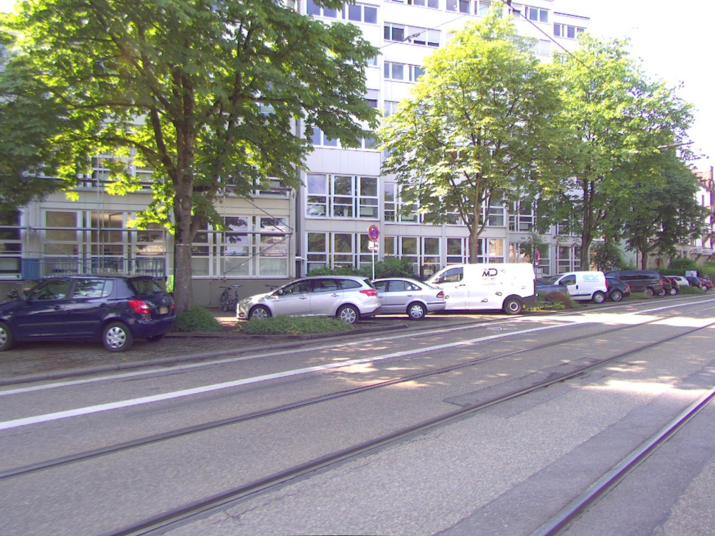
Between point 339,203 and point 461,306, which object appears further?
point 339,203

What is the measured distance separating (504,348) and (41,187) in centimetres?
1368

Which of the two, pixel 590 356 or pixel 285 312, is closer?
pixel 590 356

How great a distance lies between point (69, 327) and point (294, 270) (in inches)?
517

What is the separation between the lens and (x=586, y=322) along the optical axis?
1309cm

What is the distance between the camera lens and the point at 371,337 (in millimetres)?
10023

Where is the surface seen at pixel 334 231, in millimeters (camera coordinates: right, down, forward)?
(-1825, -2798, 34645)

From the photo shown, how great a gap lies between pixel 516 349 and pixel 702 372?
9.11ft

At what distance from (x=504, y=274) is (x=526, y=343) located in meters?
8.64

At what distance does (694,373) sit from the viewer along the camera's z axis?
6660 mm

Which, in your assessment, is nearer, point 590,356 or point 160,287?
point 590,356

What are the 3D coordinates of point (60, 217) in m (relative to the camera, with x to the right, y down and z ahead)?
(-12.94, -2.10, 18.74)

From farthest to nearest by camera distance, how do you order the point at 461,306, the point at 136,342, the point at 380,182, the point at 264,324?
the point at 380,182
the point at 461,306
the point at 264,324
the point at 136,342

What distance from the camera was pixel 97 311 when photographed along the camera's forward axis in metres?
8.78

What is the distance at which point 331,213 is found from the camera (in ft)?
96.1

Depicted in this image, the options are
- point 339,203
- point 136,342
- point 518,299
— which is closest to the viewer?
point 136,342

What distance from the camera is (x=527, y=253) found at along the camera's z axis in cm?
4037

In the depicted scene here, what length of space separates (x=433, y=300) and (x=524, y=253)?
27912mm

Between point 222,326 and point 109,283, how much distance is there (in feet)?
8.95

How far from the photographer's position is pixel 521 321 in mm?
13461

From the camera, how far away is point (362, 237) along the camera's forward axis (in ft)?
98.1

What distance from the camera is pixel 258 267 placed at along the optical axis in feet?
69.6

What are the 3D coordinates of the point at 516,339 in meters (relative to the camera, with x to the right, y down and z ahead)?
(3.49, 1.51, 9.82)
